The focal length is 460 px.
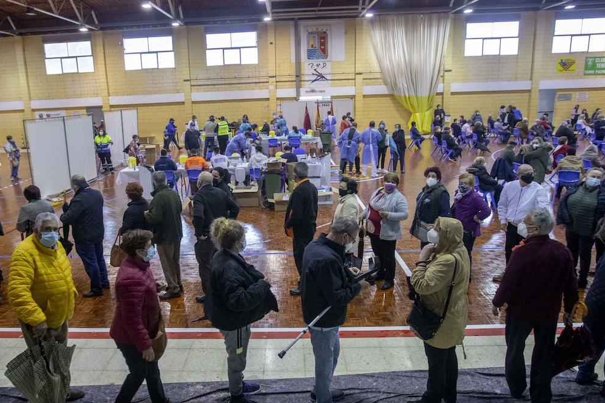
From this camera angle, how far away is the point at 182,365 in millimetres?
4160

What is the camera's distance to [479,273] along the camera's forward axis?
645 cm

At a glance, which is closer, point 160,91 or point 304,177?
point 304,177

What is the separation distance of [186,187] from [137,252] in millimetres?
8542

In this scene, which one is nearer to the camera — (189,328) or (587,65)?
(189,328)

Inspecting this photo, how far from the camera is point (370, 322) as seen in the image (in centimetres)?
505

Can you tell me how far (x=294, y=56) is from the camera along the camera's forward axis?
22177 mm

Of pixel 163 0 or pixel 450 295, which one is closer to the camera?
pixel 450 295

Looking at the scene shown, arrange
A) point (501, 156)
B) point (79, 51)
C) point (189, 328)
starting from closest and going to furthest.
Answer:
point (189, 328)
point (501, 156)
point (79, 51)

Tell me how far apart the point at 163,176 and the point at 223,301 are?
2.71 m

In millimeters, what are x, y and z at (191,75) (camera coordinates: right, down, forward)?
(-5486, -6225, 22241)

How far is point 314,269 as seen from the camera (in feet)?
9.85

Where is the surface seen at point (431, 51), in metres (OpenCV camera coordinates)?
(6.00, -7.07, 22.04)

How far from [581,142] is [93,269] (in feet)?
67.4

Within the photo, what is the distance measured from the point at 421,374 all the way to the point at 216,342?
1963 millimetres

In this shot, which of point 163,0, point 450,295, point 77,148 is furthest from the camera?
point 163,0

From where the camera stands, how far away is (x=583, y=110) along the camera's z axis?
2157cm

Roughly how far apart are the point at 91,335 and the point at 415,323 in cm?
339

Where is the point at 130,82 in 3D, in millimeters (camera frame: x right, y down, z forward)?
(-8654, -5951, 22326)

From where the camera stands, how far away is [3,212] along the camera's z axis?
10.00 meters

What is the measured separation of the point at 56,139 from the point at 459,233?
11081 millimetres

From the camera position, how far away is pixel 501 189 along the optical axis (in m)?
8.45

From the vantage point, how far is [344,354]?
4362mm
